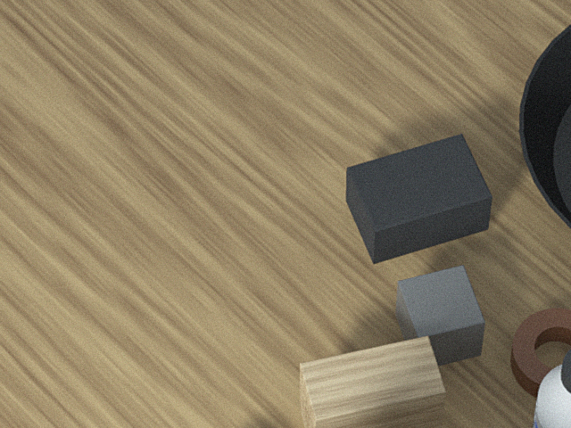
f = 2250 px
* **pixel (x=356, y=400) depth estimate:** 1.39 metres.
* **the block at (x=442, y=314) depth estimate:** 1.44 metres.
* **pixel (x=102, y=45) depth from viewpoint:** 1.62 metres.
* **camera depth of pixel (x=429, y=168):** 1.51 metres.
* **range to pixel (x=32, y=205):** 1.54 metres.
